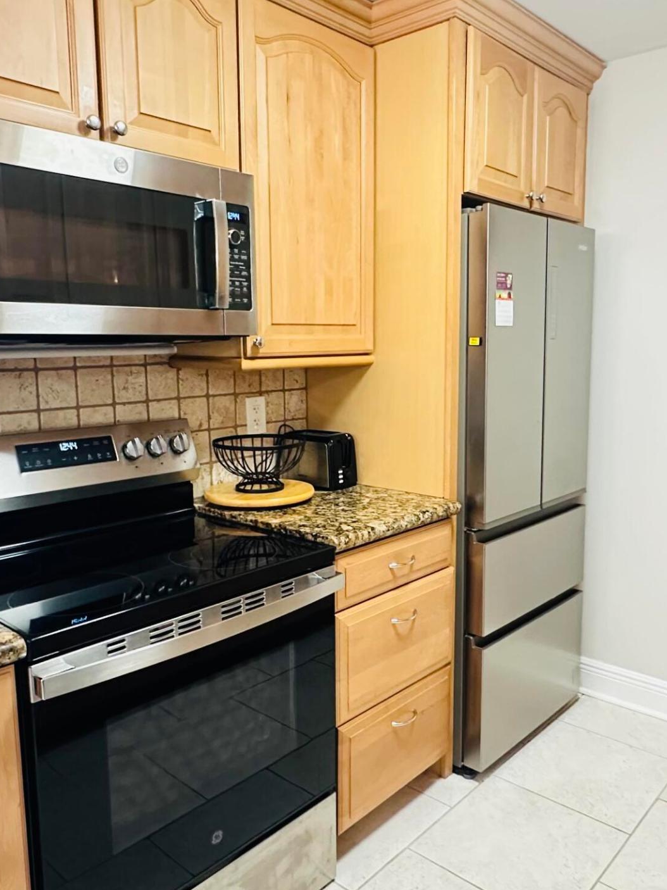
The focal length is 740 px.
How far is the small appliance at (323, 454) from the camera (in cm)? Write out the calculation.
Endpoints: (288, 473), (357, 473)
True span ≈ 23.7 cm
Apparent span = 357 − 288 = 69 px
Distance = focal length × true span / apparent span = 740 × 23.7 / 69 = 254.2 cm
